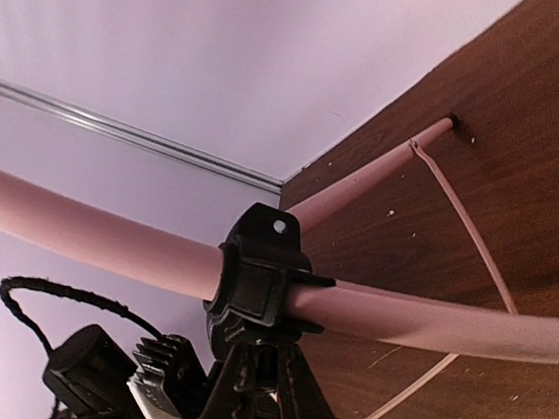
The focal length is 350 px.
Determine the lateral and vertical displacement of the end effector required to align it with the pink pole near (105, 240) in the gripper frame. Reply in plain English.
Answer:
The end effector points straight at the pink pole near (105, 240) after shifting 4.8 cm to the left and 3.1 cm up.
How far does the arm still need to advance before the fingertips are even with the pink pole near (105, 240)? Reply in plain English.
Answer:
Depth-wise, along the approach, the pink pole near (105, 240) lies in front of the fingers by 1.6 cm.
